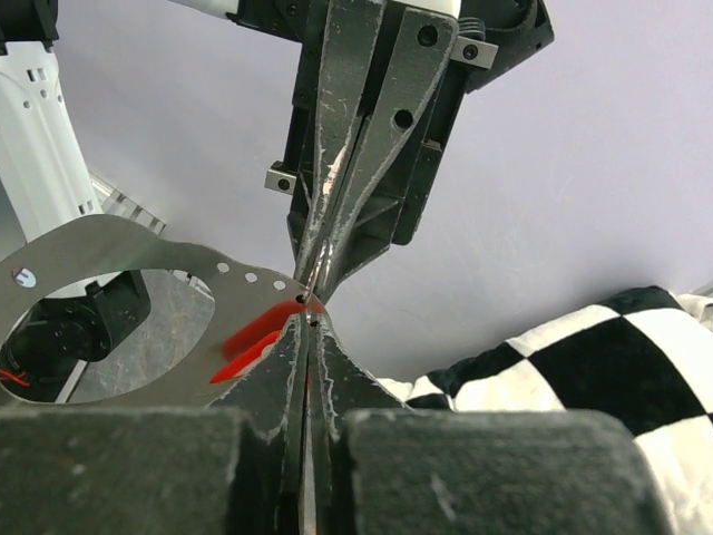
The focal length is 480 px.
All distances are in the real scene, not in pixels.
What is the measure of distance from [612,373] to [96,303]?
620 millimetres

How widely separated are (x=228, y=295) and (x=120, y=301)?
303 mm

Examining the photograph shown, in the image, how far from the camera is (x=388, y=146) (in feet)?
0.61

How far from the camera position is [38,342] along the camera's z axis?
1.288ft

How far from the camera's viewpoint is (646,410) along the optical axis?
61.9cm

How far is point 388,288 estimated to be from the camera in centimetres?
81.7

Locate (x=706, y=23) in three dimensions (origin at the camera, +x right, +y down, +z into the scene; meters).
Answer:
(0.394, -0.276, 0.580)

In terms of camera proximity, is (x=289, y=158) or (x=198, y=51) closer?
(x=289, y=158)

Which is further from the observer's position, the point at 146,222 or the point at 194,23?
the point at 146,222

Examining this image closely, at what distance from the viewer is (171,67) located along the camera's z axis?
59.5 centimetres

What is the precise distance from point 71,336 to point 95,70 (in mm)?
388

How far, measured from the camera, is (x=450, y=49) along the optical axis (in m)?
0.18

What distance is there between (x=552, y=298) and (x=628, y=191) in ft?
0.69

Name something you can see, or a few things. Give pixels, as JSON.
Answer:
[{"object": "red key", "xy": [251, 352]}, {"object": "keyring", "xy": [89, 241]}]

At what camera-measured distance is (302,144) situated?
9.22 inches

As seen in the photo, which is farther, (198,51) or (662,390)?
(662,390)

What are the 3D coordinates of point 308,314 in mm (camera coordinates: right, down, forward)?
(-15, 15, 147)

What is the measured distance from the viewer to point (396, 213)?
224 millimetres
